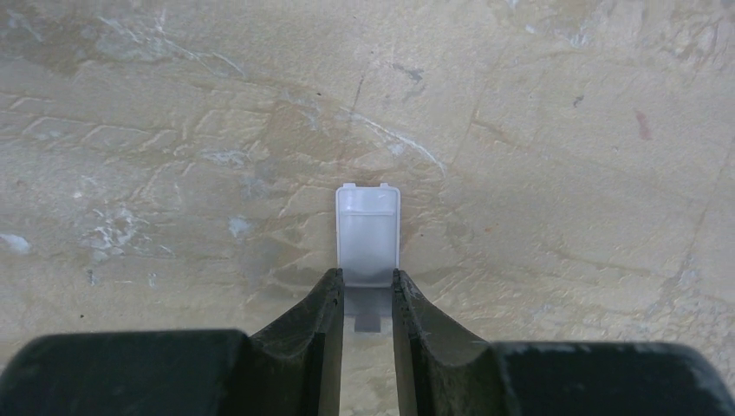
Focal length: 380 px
What's the camera depth reading for point (72, 310)? [millimeters]
146 mm
Estimate, in the real 3D scene, the distance from point (599, 119) to point (72, 310). [millimeters]
227 mm
What's the camera depth reading for point (377, 267)? [millimeters]
151 mm
